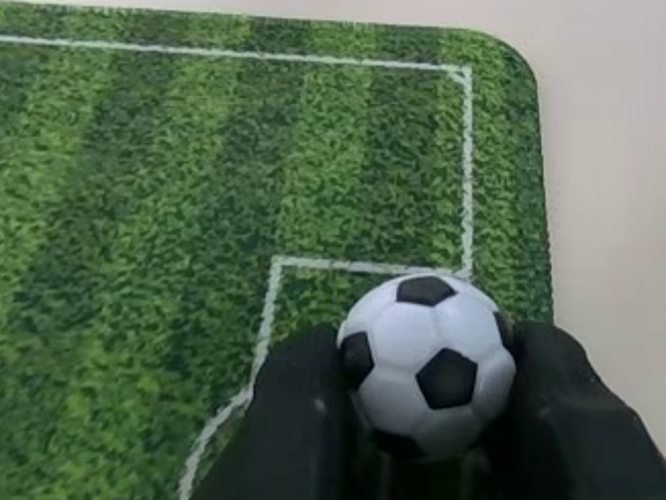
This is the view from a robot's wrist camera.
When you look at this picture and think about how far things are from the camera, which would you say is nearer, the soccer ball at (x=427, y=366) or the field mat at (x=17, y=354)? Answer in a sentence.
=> Of the two, the soccer ball at (x=427, y=366) and the field mat at (x=17, y=354), the one nearest the camera is the soccer ball.
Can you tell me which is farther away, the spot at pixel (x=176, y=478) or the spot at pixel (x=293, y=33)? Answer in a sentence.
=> Depth comparison of the spot at pixel (x=176, y=478) and the spot at pixel (x=293, y=33): the farther is the spot at pixel (x=293, y=33).
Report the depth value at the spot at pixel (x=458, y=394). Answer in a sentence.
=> The estimated depth of the spot at pixel (x=458, y=394) from the camera is 3 in.
